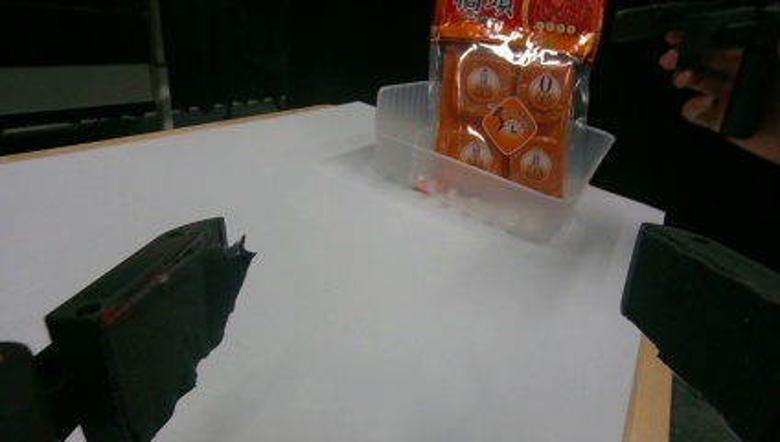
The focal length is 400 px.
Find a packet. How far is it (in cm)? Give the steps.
Pixel: (512, 46)
Opposite edges: (432, 82), (587, 99)
Span in the image = √((587 − 432)² + (99 − 82)²) = 156 px
Actual span ≈ 15.9 cm
Distance from the camera = focal length × actual span / span in the image = 400 × 15.9 / 156 = 40.8 cm
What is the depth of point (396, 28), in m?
1.363
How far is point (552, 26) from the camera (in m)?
0.378
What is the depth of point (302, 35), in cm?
151.1
